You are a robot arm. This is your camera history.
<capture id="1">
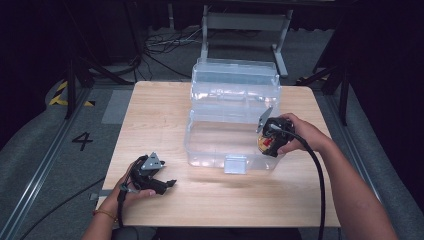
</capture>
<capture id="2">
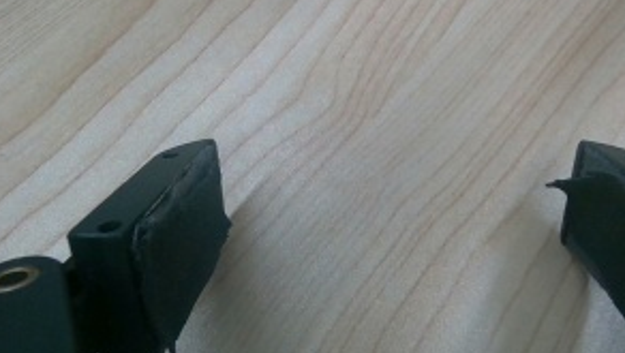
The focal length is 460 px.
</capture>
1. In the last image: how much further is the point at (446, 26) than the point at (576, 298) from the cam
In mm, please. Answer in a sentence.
It's 32 mm deeper.
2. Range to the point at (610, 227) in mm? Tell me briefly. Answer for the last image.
Close to 72 mm.
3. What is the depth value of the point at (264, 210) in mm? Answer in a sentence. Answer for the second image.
The depth is 105 mm.
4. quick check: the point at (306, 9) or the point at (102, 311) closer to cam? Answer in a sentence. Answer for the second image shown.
Pretty sure it's the point at (102, 311).
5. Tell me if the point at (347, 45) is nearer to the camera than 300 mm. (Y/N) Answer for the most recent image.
Y
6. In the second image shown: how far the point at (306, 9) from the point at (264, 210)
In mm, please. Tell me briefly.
Roughly 60 mm.
